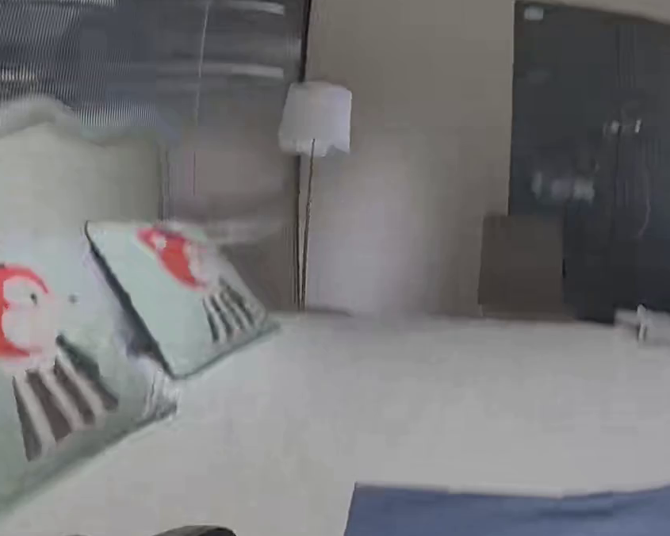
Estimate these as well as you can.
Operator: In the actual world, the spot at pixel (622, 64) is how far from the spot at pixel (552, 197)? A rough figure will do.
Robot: ~1.1 meters
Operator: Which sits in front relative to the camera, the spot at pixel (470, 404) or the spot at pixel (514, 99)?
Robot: the spot at pixel (470, 404)
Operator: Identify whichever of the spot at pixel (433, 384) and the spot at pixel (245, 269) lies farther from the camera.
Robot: the spot at pixel (245, 269)
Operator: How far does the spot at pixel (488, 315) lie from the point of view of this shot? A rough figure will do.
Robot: ~1.8 meters
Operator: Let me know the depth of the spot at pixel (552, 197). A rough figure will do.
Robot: ~2.6 meters
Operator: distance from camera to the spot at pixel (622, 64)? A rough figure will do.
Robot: ~2.4 meters
